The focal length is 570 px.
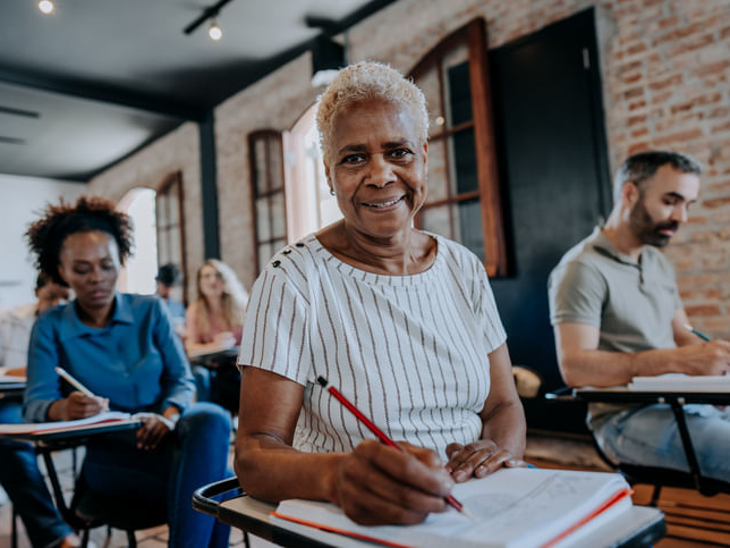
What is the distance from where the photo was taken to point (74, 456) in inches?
114

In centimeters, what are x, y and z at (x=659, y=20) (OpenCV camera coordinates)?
(164, -141, 319)

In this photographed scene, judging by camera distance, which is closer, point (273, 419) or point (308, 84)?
point (273, 419)

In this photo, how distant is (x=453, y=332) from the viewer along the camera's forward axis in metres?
1.18

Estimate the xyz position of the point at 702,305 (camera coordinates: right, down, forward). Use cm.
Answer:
(179, 17, 303)

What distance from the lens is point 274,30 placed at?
5.21 meters

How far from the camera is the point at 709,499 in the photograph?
279 centimetres

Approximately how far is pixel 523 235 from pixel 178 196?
508 cm

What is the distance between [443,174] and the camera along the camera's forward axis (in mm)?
4174

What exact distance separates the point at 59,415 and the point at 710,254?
10.1 feet

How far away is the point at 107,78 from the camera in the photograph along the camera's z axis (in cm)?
610

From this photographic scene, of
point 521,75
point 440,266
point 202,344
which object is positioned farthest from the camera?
point 202,344

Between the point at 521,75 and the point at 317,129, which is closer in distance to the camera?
the point at 317,129

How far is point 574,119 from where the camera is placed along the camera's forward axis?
137 inches

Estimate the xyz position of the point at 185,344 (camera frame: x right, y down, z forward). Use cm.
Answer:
(-151, 59, 481)

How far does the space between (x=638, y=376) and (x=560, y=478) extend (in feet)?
4.17

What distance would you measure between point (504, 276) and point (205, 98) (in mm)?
4476

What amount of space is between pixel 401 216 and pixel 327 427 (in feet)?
1.45

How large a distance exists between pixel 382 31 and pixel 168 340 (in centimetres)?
366

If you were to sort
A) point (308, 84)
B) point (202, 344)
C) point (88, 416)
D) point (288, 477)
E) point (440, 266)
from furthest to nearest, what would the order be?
point (308, 84) → point (202, 344) → point (88, 416) → point (440, 266) → point (288, 477)

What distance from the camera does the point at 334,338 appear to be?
1072 mm

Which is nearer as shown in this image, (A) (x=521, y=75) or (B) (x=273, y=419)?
(B) (x=273, y=419)

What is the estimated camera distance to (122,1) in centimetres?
460
